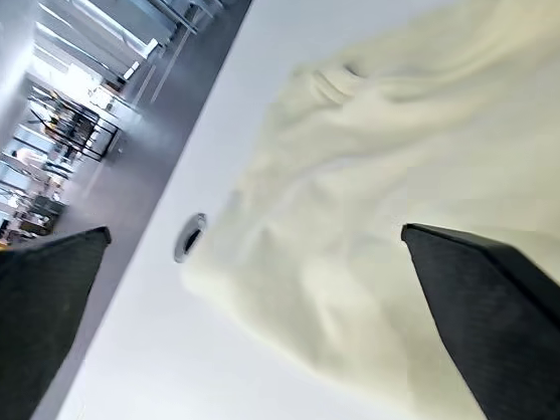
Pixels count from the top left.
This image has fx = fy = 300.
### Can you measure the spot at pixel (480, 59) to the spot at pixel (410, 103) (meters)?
about 0.043 m

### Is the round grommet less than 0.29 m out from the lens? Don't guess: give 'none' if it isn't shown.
no

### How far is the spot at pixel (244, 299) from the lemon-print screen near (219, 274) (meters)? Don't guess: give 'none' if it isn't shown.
none

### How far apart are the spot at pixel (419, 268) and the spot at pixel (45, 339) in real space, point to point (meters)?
about 0.095 m

